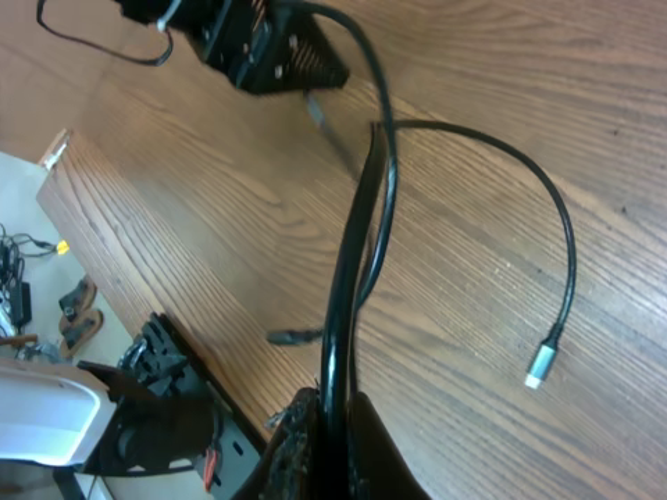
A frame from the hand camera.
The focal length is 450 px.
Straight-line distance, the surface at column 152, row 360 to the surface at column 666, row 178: 53.6 cm.
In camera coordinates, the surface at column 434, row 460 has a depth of 37.9 cm.
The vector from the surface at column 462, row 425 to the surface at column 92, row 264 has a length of 56.1 cm.
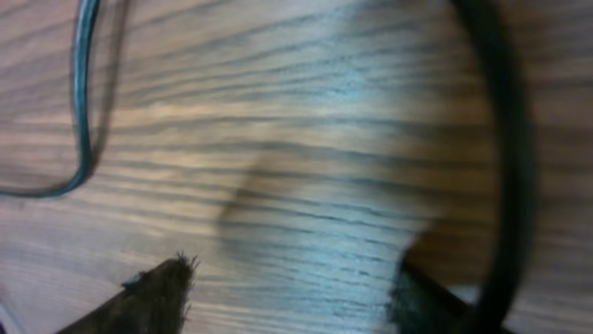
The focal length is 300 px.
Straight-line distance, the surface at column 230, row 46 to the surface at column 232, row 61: 0.4 cm.
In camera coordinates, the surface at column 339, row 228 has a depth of 9.7 cm.
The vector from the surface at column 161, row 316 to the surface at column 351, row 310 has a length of 6.5 cm.
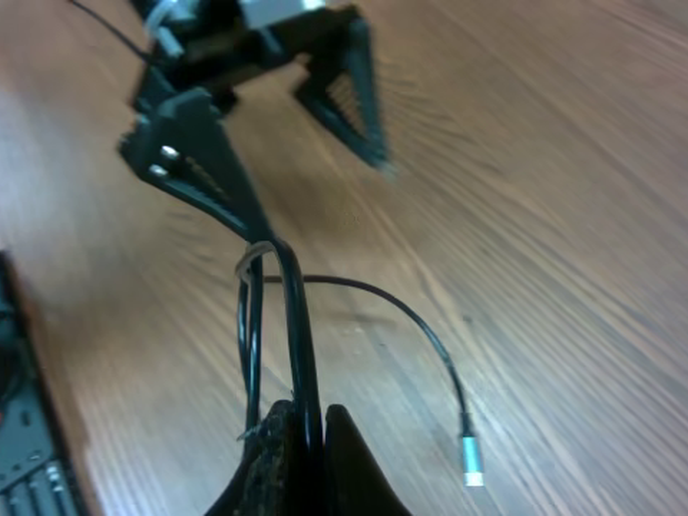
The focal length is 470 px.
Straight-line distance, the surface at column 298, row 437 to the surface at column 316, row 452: 0.4 cm.
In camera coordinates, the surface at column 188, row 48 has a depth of 20.0 cm.
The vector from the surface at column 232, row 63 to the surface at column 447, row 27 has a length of 39.2 cm.
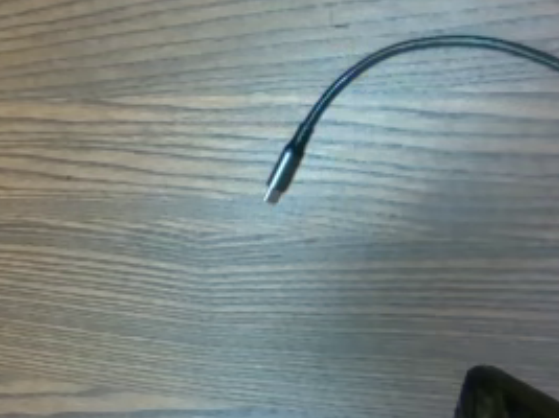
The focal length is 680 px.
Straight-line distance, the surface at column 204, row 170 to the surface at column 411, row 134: 10.5 cm.
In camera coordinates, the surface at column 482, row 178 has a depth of 34.5 cm.
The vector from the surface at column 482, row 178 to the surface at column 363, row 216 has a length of 5.7 cm.
